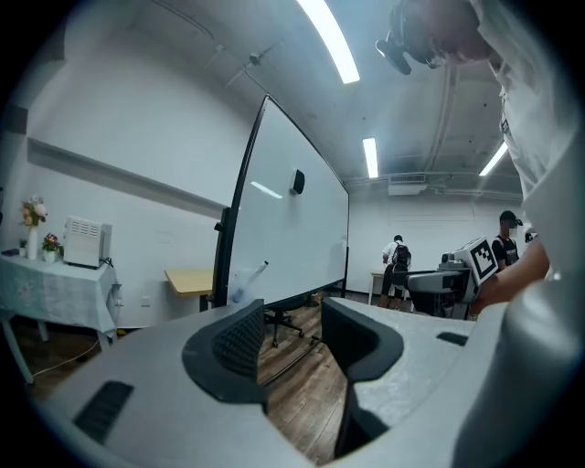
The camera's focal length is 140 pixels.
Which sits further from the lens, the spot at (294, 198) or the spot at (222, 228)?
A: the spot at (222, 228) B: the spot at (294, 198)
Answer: B
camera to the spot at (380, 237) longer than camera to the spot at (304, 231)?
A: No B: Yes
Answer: B
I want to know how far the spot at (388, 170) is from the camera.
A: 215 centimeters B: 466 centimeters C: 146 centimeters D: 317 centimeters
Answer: D
